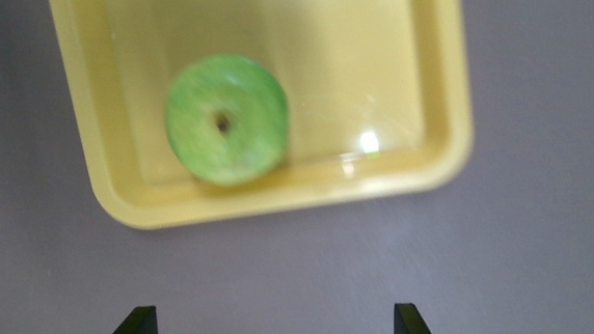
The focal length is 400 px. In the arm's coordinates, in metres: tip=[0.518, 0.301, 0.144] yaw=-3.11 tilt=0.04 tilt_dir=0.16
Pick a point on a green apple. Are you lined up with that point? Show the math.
Green apple: pixel (227, 107)
Spot straight below the gripper: (294, 220)
Error right in the image ≈ -0.032 m
Error up in the image ≈ 0.084 m
Image right, in the arm's axes = (cos(yaw), sin(yaw)) = (cos(-3.11), sin(-3.11)) = (-1.000, -0.032)
Image up, in the arm's axes = (-sin(yaw), cos(yaw)) = (0.032, -1.000)
Move = error right * image right + error up * image up = -0.032 * (-1.000, -0.032) + 0.084 * (0.032, -1.000) = (0.035, -0.083) m
New position = tip + move = (0.518, 0.301) + (0.035, -0.083) = (0.553, 0.218) m
Distance to move = sqrt(0.035^2 + (-0.083)^2) = 0.090 m
Lined up (within 0.02 m)? 0.090 >= 0.02, so no
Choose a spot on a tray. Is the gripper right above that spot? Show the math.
Tray: pixel (343, 3)
Spot straight below the gripper: (294, 220)
Error right in the image ≈ 0.038 m
Error up in the image ≈ 0.158 m
Image right, in the arm's axes = (cos(yaw), sin(yaw)) = (cos(-3.11), sin(-3.11)) = (-1.000, -0.032)
Image up, in the arm's axes = (-sin(yaw), cos(yaw)) = (0.032, -1.000)
Move = error right * image right + error up * image up = 0.038 * (-1.000, -0.032) + 0.158 * (0.032, -1.000) = (-0.033, -0.159) m
New position = tip + move = (0.518, 0.301) + (-0.033, -0.159) = (0.485, 0.142) m
Distance to move = sqrt((-0.033)^2 + (-0.159)^2) = 0.162 m
Lined up (within 0.02 m)? 0.162 >= 0.02, so no
